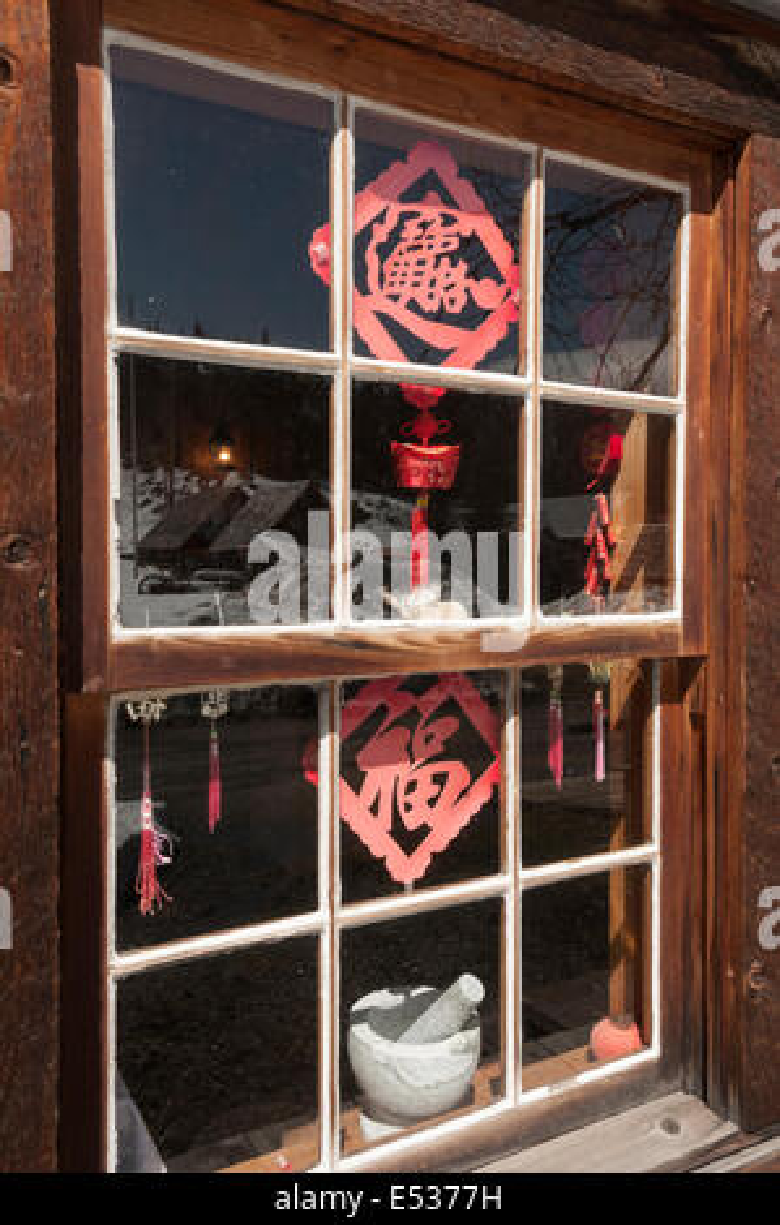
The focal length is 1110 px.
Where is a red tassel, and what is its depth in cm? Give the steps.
Pixel: (215, 780)
Edges: (212, 720), (212, 832)
Span in pixels = 832 − 720 = 112 px
Physical span ≈ 15.7 cm
Distance from the camera = focal length × physical span / span in pixels = 1110 × 15.7 / 112 = 155.6 cm
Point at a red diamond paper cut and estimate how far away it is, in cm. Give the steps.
Pixel: (426, 261)
Edges: (395, 162), (465, 368)
Span in pixels = √((465 − 395)² + (368 − 162)²) = 218 px
Physical span ≈ 30.3 cm
Distance from the camera = focal length × physical span / span in pixels = 1110 × 30.3 / 218 = 154.3 cm
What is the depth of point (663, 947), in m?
1.71
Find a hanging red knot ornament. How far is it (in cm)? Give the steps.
Pixel: (147, 817)
Edges: (147, 699), (152, 913)
Span in pixels = √((152 − 147)² + (913 − 699)²) = 214 px
Physical span ≈ 27.8 cm
Distance from the camera = focal length × physical span / span in pixels = 1110 × 27.8 / 214 = 144.2 cm
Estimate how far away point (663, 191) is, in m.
1.68
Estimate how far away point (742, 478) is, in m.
1.64
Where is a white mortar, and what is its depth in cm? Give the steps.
Pixel: (405, 1062)
Edges: (384, 991), (426, 1116)
Span in pixels = √((426 − 384)² + (1116 − 991)²) = 132 px
Physical span ≈ 18.4 cm
Distance from the camera = focal length × physical span / span in pixels = 1110 × 18.4 / 132 = 154.7 cm
